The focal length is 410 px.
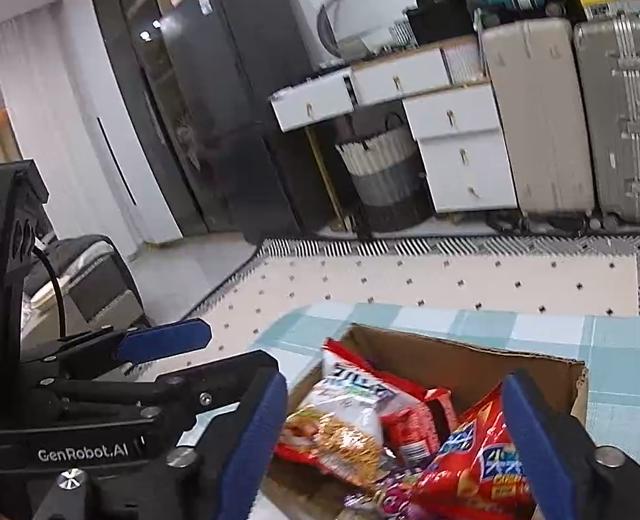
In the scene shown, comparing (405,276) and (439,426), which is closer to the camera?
(439,426)

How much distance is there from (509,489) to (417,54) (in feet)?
5.382

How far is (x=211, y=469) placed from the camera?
0.082m

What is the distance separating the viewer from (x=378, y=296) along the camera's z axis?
1.625 m

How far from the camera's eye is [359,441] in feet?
0.900

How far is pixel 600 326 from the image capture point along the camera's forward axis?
1.249 ft

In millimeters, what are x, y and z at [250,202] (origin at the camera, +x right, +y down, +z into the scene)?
(-447, -363, 2563)

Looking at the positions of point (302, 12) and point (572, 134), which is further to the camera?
point (302, 12)

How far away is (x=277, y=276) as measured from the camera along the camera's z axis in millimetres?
2159

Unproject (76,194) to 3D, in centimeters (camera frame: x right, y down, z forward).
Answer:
(-240.1, -64.5, 341.8)

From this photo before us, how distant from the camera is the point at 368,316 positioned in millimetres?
593

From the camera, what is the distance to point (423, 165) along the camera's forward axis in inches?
78.02

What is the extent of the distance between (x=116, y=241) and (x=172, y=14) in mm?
2360

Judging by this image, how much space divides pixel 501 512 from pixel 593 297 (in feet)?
3.892

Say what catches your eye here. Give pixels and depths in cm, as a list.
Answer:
- white fries-snack bag [336, 428]: 28.0 cm
- cardboard box [548, 368]: 24.1 cm

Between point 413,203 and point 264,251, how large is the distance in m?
1.016

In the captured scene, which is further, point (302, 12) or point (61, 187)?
point (61, 187)

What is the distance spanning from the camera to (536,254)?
142.9cm
